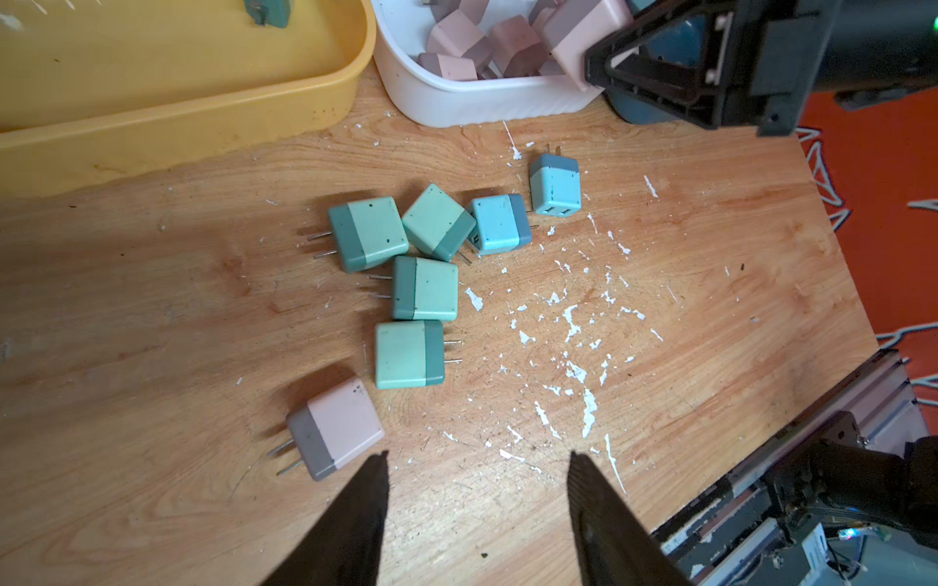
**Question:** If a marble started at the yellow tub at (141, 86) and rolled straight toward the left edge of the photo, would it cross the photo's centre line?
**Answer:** no

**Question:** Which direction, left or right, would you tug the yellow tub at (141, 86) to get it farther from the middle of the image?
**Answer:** left

